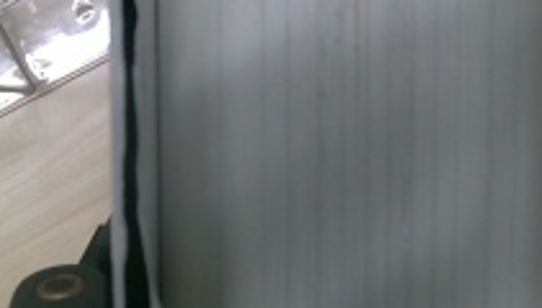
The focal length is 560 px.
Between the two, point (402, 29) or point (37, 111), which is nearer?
point (402, 29)

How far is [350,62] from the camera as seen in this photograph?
0.063 m

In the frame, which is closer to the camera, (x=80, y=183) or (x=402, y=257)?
(x=402, y=257)

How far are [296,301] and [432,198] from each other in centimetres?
2.0

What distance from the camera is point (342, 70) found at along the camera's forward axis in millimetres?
63

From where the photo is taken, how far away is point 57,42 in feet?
0.862

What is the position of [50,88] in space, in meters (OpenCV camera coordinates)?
(-0.107, -0.032, 0.265)

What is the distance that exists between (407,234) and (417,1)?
0.087 feet

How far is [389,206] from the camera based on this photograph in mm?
65

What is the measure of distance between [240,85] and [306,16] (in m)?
0.011

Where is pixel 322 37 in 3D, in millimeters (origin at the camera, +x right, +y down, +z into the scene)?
(6, -13, 63)

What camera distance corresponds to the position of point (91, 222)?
10.79 inches

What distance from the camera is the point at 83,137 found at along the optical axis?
269 millimetres

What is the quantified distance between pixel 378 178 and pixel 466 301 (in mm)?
18

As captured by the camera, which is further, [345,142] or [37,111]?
[37,111]

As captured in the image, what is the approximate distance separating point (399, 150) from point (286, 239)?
0.016 meters

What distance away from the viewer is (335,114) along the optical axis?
2.51 inches

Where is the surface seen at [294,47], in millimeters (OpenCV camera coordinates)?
(3, -12, 63)

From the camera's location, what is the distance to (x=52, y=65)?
10.38 inches

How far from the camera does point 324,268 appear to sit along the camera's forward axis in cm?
6.5
